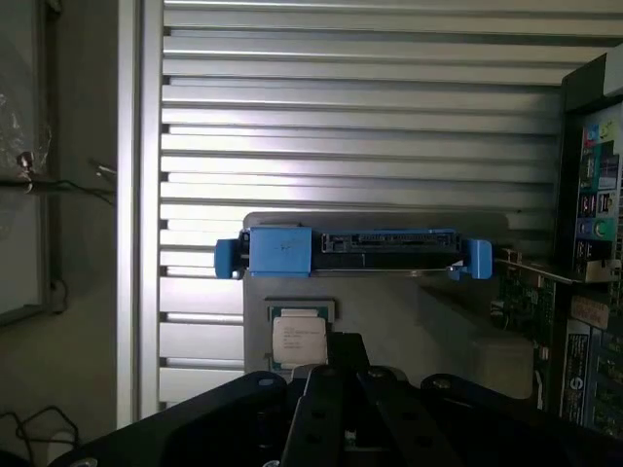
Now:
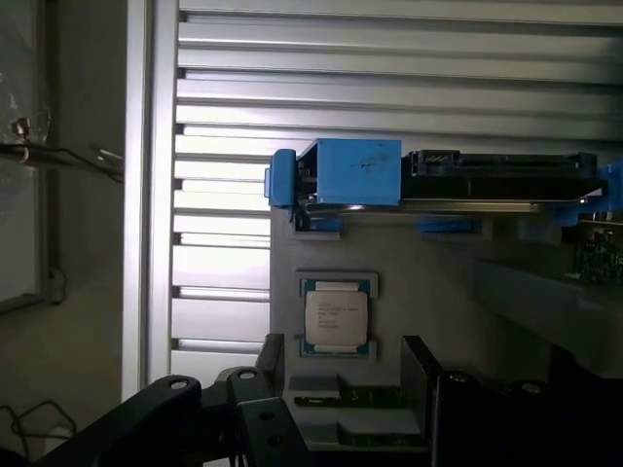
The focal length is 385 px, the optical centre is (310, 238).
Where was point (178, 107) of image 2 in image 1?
[163, 158]
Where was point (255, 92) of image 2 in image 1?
[229, 145]
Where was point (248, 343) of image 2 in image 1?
[229, 361]
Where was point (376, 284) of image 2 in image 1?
[333, 310]
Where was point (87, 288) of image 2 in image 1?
[87, 298]
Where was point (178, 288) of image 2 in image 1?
[165, 314]
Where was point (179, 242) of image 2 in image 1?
[165, 274]
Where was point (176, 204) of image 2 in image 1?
[162, 242]
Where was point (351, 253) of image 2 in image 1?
[313, 283]
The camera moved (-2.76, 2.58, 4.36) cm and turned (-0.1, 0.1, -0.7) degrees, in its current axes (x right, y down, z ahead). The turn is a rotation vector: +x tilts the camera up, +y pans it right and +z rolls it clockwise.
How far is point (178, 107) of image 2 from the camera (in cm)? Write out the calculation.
Same point in image 1: (163, 158)
Lens distortion: small
Corrected for the turn = (163, 158) rotated by (0.1, -0.1, 0.7) degrees = (163, 155)
Shift in y = 155 - 107 = 48 px
Pixels from centre = 155 - 238 = -83 px
Depth = (focal length * move down - pixels from centre * move ahead) / shift = (385 * 2.58 - (-83) * 4.36) / 48 = (993.3 - (-361.88)) / 48 = 1355.18 / 48 = 28.2 cm
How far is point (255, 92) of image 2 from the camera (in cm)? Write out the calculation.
Same point in image 1: (229, 145)
Lens distortion: small
Corrected for the turn = (229, 145) rotated by (0.1, -0.1, 0.7) degrees = (229, 143)
Shift in y = 143 - 92 = 51 px
Pixels from centre = 143 - 238 = -95 px
Depth = (focal length * move down - pixels from centre * move ahead) / shift = (385 * 2.58 - (-95) * 4.36) / 51 = (993.3 - (-414.2)) / 51 = 1407.5 / 51 = 27.6 cm
